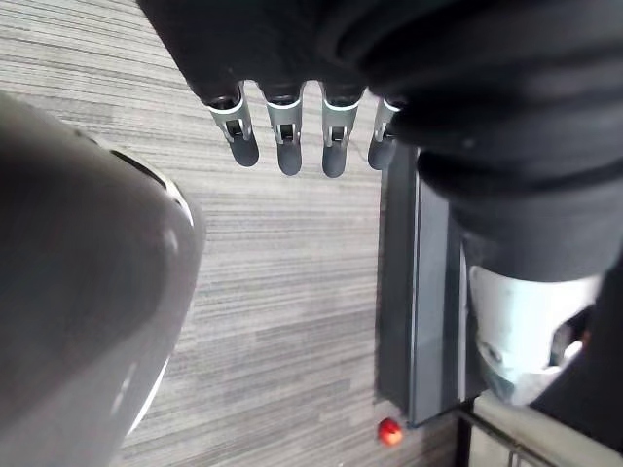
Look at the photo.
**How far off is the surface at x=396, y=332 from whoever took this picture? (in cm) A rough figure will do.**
approx. 68 cm

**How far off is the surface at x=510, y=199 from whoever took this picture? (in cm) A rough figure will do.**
approx. 6 cm

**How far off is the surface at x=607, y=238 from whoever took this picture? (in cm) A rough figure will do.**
approx. 6 cm

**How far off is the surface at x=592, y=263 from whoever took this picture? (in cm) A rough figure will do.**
approx. 7 cm

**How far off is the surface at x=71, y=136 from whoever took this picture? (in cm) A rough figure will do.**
approx. 12 cm

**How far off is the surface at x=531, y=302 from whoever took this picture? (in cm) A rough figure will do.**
approx. 8 cm

